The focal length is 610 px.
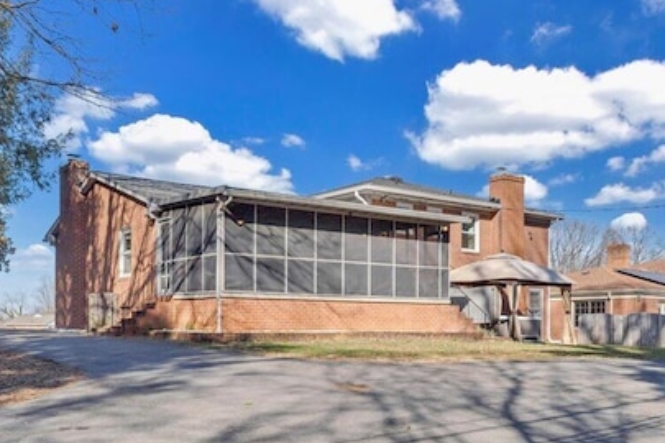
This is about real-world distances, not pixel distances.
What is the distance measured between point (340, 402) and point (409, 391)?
1.26 meters

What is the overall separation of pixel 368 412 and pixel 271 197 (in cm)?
1013

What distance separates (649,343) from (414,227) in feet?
37.5

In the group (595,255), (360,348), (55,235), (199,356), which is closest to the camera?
(199,356)

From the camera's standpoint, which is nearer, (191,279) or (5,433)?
(5,433)

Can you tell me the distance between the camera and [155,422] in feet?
17.4

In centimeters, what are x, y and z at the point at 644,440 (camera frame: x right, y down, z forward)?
(270, 190, 525)

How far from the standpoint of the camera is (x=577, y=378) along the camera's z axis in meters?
9.11

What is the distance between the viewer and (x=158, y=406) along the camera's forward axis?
6035 mm

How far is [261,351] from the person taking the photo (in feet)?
38.7

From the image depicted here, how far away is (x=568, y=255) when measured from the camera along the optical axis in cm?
5421

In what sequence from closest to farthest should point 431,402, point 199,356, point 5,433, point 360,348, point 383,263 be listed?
point 5,433 < point 431,402 < point 199,356 < point 360,348 < point 383,263

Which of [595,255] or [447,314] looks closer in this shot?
[447,314]

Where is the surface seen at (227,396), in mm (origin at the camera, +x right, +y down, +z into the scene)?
(-1160, 1930, 6616)

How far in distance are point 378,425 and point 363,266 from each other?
1218 cm

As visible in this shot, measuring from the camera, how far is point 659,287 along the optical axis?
28619mm

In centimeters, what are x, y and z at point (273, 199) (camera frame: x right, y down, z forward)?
(-150, -54, 1559)

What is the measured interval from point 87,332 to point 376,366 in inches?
487

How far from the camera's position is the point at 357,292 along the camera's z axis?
56.9 feet

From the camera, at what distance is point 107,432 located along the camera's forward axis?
4913 millimetres

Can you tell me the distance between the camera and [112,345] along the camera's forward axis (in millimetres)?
12959

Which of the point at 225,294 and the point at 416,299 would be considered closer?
the point at 225,294

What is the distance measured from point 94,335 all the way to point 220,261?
201 inches
